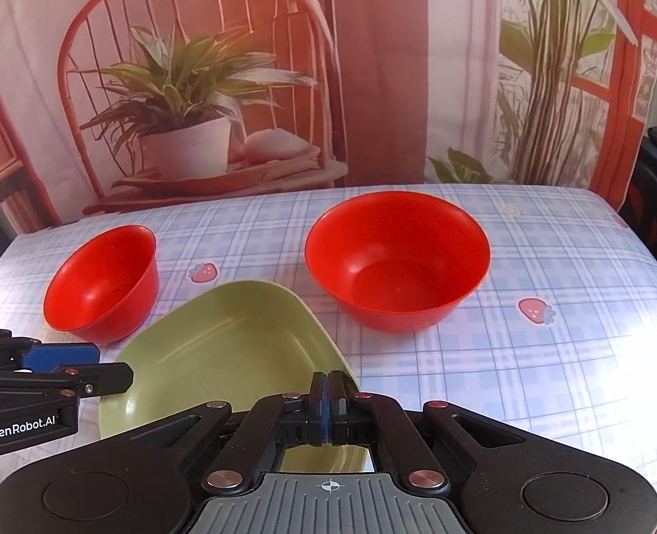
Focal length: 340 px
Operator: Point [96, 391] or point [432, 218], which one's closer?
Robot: point [96, 391]
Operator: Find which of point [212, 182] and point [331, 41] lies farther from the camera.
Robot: point [212, 182]
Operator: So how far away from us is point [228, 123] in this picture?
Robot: 42.3 centimetres
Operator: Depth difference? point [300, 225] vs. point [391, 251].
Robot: 5.7 centimetres
